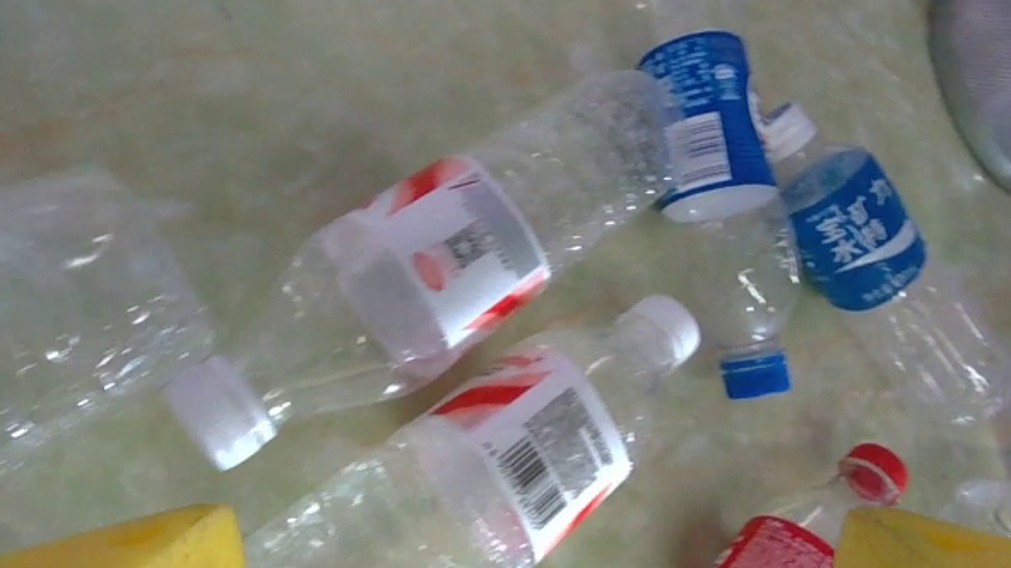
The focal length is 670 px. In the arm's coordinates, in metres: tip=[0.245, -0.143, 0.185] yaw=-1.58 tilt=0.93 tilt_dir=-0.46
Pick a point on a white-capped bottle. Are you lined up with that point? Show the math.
White-capped bottle: at (384, 567)
Spot straight below the gripper: (295, 490)
Error right in the image ≈ 0.017 m
Error up in the image ≈ -0.022 m
Image right, in the arm's axes = (cos(yaw), sin(yaw)) = (cos(-1.58), sin(-1.58)) = (-0.009, -1.000)
Image up, in the arm's axes = (-sin(yaw), cos(yaw)) = (1.000, -0.009)
Move = error right × image right + error up × image up = 0.017 × (-0.009, -1.000) + (-0.022) × (1.000, -0.009) = (-0.022, -0.017) m
Target = tip + move = (0.245, -0.143) + (-0.022, -0.017) = (0.223, -0.160) m
Length of the move = √((-0.022)² + (-0.017)²) = 0.028 m
Lined up (within 0.02 m)? 0.028 ≥ 0.02, so no
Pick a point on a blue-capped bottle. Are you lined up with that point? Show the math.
Blue-capped bottle: at (744, 281)
Spot straight below the gripper: (295, 490)
Error right in the image ≈ 0.178 m
Error up in the image ≈ 0.095 m
Image right, in the arm's axes = (cos(yaw), sin(yaw)) = (cos(-1.58), sin(-1.58)) = (-0.009, -1.000)
Image up, in the arm's axes = (-sin(yaw), cos(yaw)) = (1.000, -0.009)
Move = error right × image right + error up × image up = 0.178 × (-0.009, -1.000) + 0.095 × (1.000, -0.009) = (0.093, -0.179) m
Target = tip + move = (0.245, -0.143) + (0.093, -0.179) = (0.338, -0.322) m
Length of the move = √(0.093² + (-0.179)²) = 0.202 m
Lined up (within 0.02 m)? 0.202 ≥ 0.02, so no
